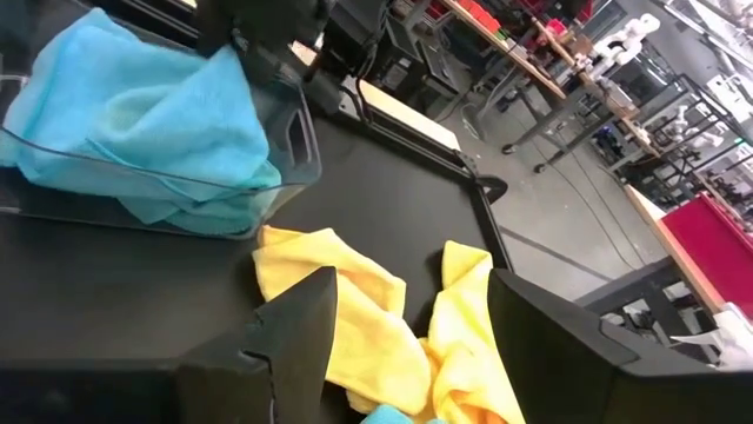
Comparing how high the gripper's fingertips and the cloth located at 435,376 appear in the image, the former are higher.
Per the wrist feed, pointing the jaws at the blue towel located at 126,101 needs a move up.
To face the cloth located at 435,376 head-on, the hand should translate 44mm right and 222mm down.
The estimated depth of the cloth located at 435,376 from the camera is 370mm.
